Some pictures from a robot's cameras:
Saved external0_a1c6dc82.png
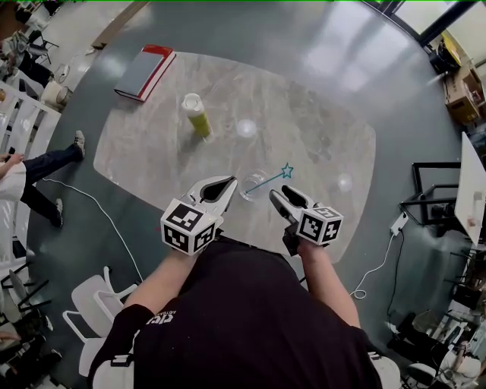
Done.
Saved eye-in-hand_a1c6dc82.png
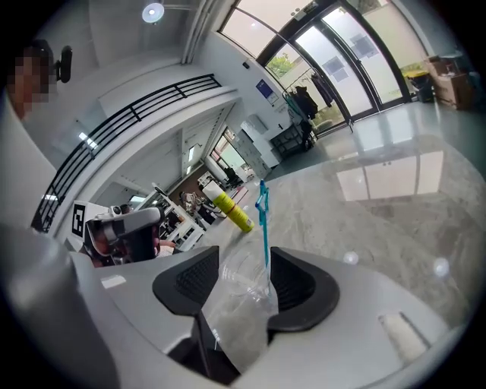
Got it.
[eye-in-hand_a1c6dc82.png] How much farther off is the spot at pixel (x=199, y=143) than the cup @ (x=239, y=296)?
About 4.02 metres
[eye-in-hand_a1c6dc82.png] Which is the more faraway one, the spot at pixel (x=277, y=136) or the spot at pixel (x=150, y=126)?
The spot at pixel (x=277, y=136)
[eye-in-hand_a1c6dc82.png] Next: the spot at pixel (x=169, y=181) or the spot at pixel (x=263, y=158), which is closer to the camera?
The spot at pixel (x=263, y=158)
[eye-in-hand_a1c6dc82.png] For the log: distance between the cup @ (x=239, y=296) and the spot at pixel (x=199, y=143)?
About 4.93 metres
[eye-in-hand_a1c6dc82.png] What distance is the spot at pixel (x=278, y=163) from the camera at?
About 3.27 metres
